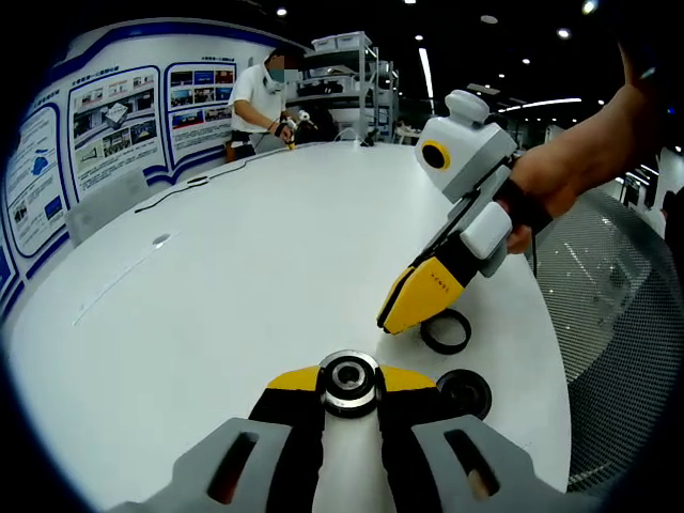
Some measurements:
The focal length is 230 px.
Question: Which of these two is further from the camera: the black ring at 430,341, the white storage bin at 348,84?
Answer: the white storage bin

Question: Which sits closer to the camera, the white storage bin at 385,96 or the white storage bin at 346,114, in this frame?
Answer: the white storage bin at 346,114

